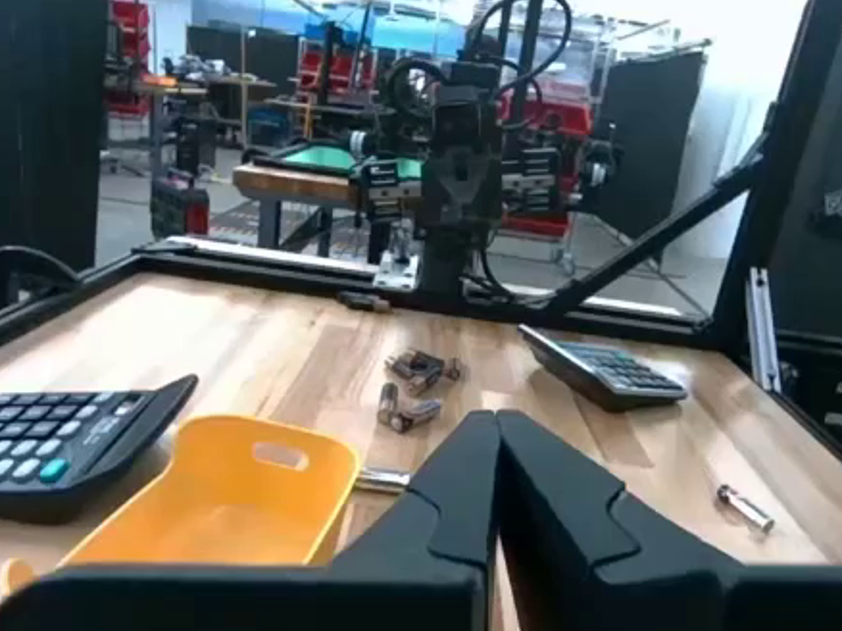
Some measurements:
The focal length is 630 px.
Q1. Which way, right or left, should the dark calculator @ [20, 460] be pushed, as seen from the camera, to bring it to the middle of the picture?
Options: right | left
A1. right

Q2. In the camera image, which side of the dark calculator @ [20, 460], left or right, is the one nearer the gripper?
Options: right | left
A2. right

